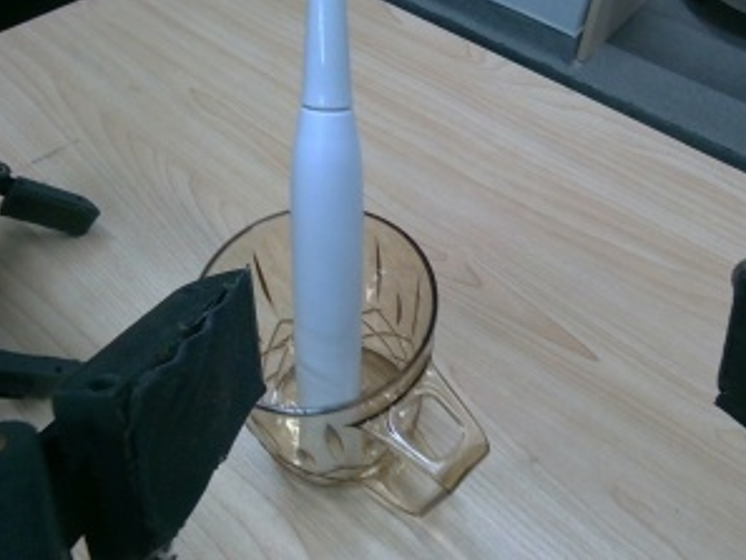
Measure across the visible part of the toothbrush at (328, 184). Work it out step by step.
Actual size ≈ 2.1 cm
Edges: (292, 184), (360, 184)
Size in pixels = 360 - 292 = 68 px
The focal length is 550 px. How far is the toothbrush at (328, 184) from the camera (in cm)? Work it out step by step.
Distance = focal length * actual size / size in pixels = 550 * 2.1 / 68 = 17.0 cm
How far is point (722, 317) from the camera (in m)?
0.297
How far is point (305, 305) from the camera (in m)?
0.189
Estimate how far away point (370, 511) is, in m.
0.229
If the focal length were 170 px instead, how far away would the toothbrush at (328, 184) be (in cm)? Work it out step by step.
Distance = focal length * actual size / size in pixels = 170 * 2.1 / 68 = 5.2 cm
